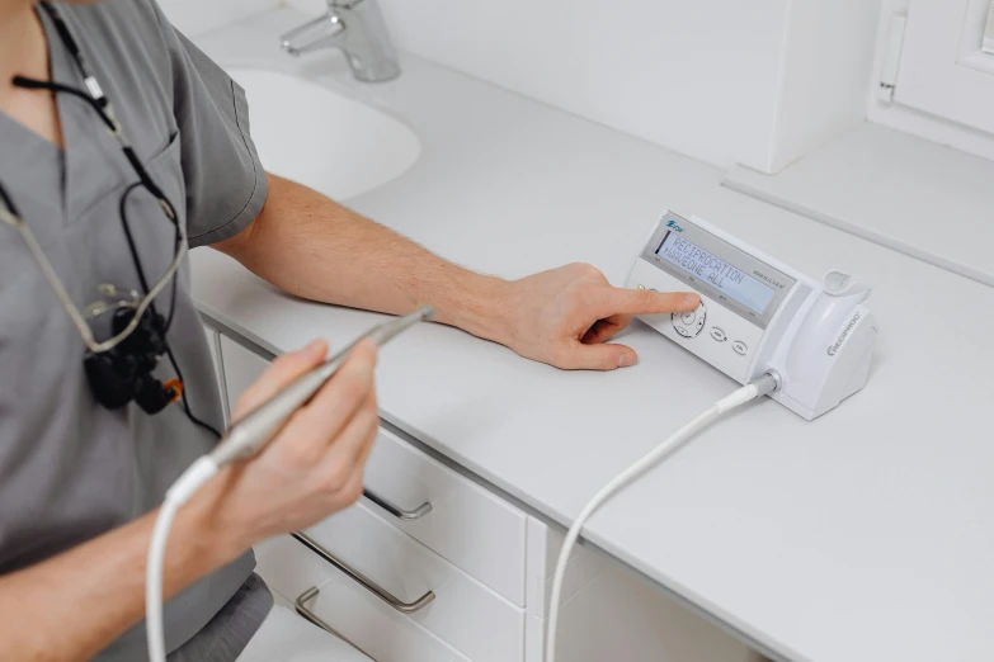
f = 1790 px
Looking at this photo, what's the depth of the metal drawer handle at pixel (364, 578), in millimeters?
Approx. 1589 mm
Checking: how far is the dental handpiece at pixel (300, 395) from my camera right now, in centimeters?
Approx. 117.9 cm
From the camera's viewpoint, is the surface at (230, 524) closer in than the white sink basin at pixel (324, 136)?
Yes
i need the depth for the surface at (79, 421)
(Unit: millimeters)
Approx. 1287 mm
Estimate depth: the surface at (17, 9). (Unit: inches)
Approx. 48.9 in
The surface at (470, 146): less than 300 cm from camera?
Yes
